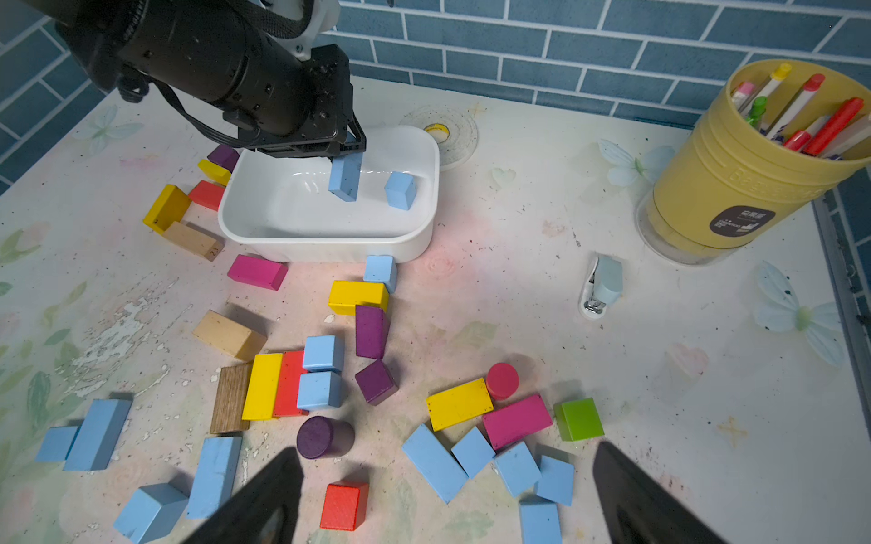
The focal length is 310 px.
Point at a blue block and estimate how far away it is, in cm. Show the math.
Pixel: (424, 450)
Edges: (422, 474), (448, 452)
Apparent size = sqrt((448 - 422)**2 + (474 - 452)**2) = 34 px
Physical size ~ 2.9 cm
Depth = focal length * physical size / apparent size = 310 * 2.9 / 34 = 26.4 cm
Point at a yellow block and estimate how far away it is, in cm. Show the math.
Pixel: (461, 403)
Edges: (430, 414), (489, 393)
Apparent size = sqrt((489 - 430)**2 + (414 - 393)**2) = 63 px
Physical size ~ 5.9 cm
Depth = focal length * physical size / apparent size = 310 * 5.9 / 63 = 29.0 cm
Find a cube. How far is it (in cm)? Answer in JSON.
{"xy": [579, 422], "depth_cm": 27.2}
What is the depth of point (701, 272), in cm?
36.4
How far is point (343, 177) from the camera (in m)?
0.291
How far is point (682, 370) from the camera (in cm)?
31.8
